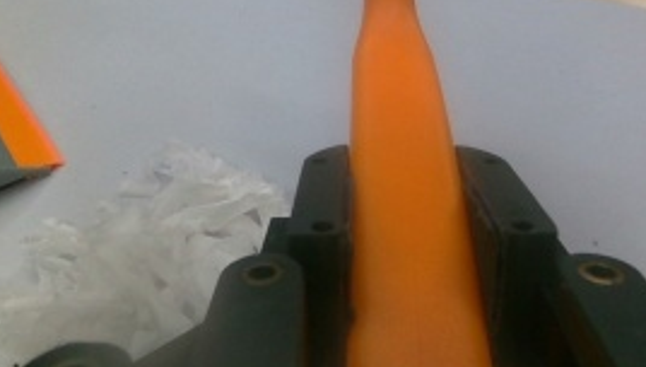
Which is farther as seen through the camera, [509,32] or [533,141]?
[509,32]

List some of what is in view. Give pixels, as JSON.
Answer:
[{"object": "shreds", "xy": [136, 242]}]

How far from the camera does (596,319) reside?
59mm

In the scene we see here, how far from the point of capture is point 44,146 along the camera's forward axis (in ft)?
0.78

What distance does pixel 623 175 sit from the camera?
20.1cm

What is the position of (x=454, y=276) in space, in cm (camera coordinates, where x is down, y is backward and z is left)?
(1.5, -8.4, -2.1)

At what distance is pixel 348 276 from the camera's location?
0.08 m

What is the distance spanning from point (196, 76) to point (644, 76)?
0.733ft

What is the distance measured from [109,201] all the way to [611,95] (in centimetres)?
22.6

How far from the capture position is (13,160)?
22.8cm

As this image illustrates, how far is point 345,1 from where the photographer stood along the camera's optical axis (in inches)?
12.29

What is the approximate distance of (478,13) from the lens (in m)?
0.29

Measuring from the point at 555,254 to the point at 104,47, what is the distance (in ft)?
0.93

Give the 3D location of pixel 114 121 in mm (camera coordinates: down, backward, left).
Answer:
(-29, -250, 97)

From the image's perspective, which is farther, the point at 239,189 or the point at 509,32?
the point at 509,32

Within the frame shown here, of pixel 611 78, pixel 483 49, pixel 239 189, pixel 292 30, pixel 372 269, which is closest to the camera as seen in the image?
pixel 372 269

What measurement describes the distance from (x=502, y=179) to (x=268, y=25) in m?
0.23

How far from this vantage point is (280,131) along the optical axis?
235 millimetres
